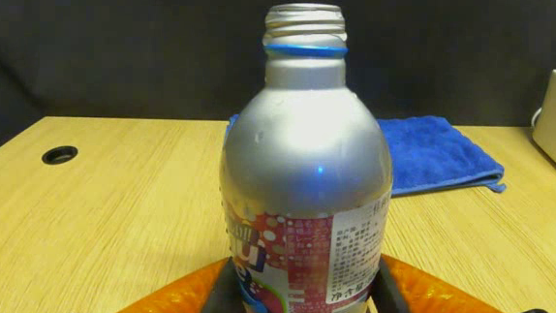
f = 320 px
**Question:** Which is the far one, the point at column 302, row 136 or the point at column 211, row 134? Answer in a sentence.
**Answer:** I think the point at column 211, row 134.

**Question:** Any idea how far the point at column 107, row 8 is from the point at column 80, row 77? Answer in a sentence.
**Answer:** That's roughly 5 inches.

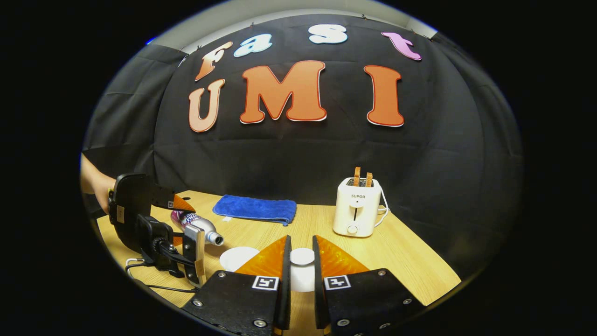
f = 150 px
**Question:** Which is the far one, the point at column 305, row 129 or the point at column 302, row 201? Answer in a sentence.
**Answer:** I think the point at column 302, row 201.

**Question:** Any idea how far the point at column 201, row 176 is from the point at column 392, row 107? Answer in a sentence.
**Answer:** That's roughly 39 inches.

